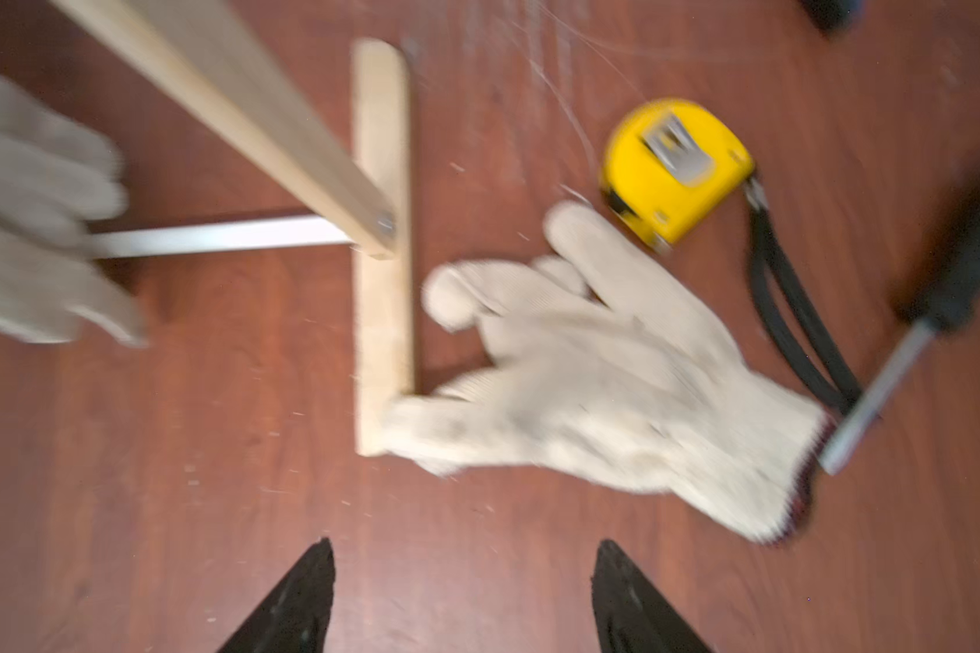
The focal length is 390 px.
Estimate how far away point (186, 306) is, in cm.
23.8
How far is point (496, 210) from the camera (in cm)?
21.9
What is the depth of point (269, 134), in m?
0.12
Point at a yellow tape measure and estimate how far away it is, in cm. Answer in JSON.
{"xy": [676, 158], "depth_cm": 18.6}
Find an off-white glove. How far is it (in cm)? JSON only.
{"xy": [16, 161], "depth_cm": 19.8}
